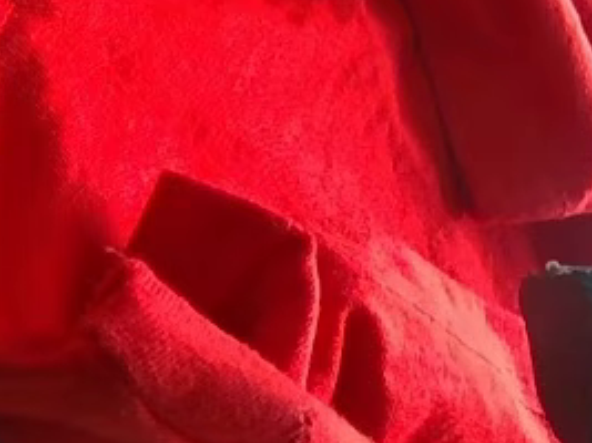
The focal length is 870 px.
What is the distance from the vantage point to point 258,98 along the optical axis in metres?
0.148

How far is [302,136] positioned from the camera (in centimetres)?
15.5

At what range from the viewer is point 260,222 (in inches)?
4.25

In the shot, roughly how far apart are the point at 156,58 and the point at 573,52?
0.093 metres

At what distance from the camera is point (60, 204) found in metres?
0.098

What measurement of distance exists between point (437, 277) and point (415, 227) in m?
0.016

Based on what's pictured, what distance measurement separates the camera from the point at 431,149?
189 mm

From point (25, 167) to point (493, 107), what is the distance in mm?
117

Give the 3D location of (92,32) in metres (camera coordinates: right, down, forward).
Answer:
(-0.028, -0.026, 0.115)

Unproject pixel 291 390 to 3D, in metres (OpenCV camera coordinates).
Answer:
(-0.001, 0.016, 0.083)

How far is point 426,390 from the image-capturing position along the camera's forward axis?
12.4cm

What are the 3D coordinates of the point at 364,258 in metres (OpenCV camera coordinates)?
(0.010, 0.006, 0.142)

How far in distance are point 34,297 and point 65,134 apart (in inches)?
0.85

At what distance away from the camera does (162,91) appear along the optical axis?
0.125 m

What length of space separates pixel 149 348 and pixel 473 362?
0.078m

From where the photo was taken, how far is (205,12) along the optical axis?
14.2 centimetres

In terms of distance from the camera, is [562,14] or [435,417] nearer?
[435,417]

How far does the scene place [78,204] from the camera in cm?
9.9

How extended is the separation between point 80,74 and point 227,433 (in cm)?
5.3

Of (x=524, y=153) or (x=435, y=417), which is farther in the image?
(x=524, y=153)
